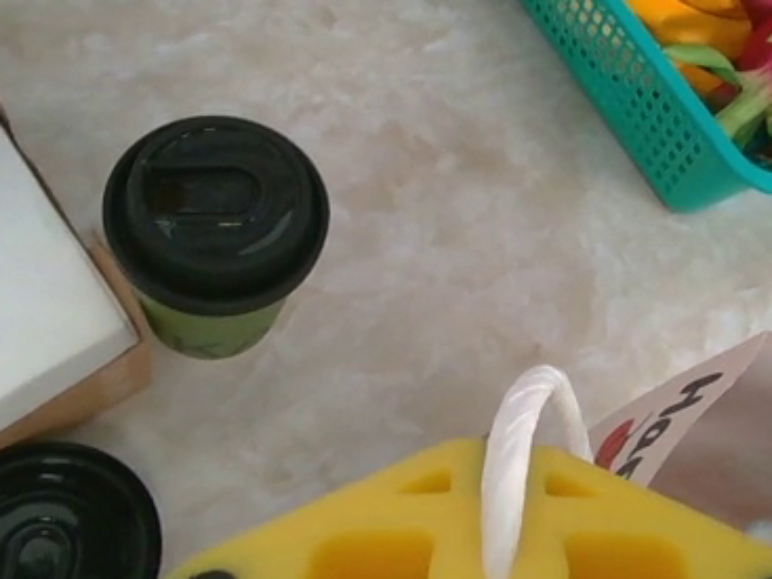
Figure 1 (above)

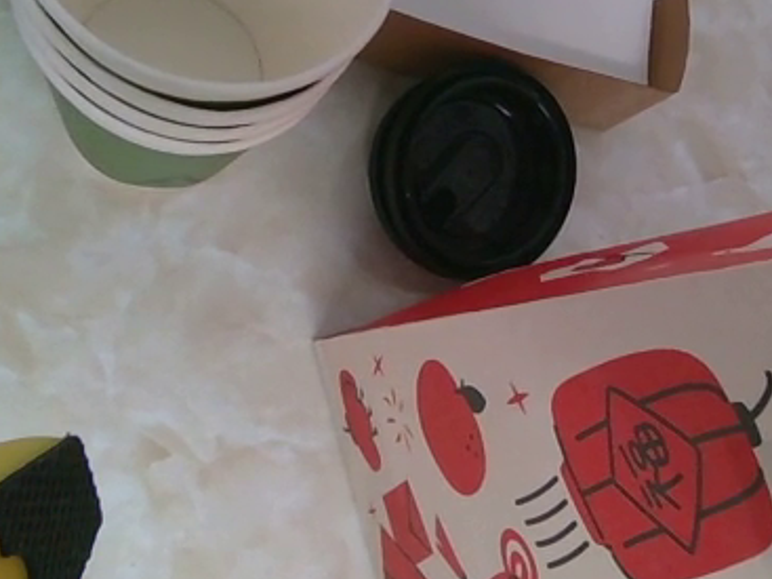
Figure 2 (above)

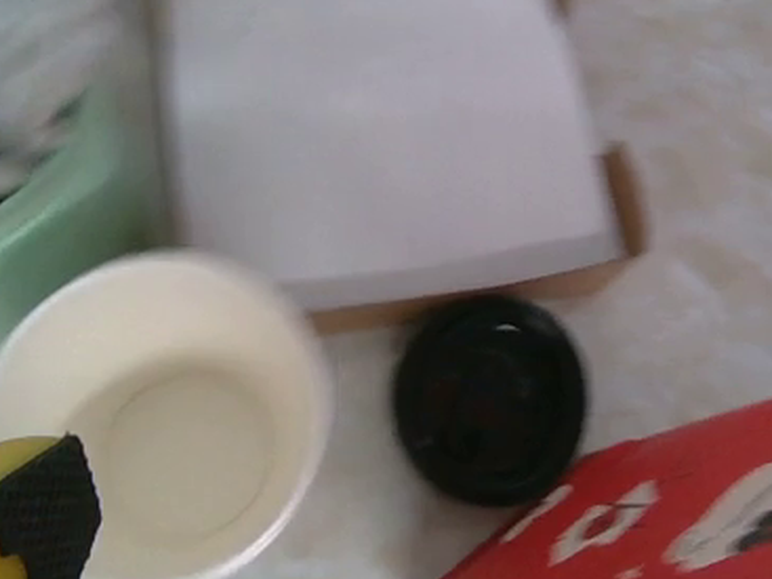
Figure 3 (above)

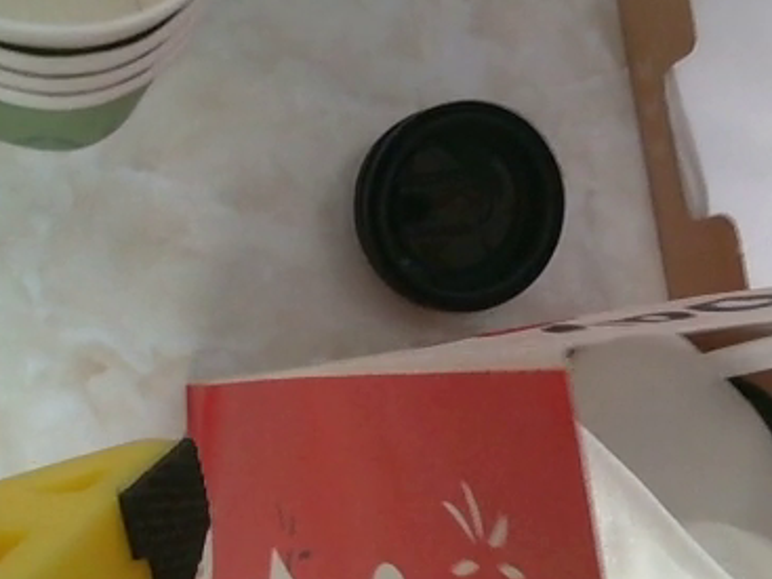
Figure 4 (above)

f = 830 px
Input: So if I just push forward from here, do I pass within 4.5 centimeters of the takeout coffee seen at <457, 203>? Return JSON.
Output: {"value": false}
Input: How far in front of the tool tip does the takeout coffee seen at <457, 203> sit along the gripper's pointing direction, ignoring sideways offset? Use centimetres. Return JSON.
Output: {"value_cm": 25.4}
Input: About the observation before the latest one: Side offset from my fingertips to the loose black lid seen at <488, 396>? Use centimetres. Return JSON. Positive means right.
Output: {"right_cm": -0.4}
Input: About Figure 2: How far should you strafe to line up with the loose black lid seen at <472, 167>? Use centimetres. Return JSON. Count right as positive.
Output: {"right_cm": -1.2}
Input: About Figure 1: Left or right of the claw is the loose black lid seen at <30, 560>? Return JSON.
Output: {"value": "left"}
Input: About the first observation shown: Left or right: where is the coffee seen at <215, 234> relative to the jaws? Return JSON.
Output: {"value": "left"}
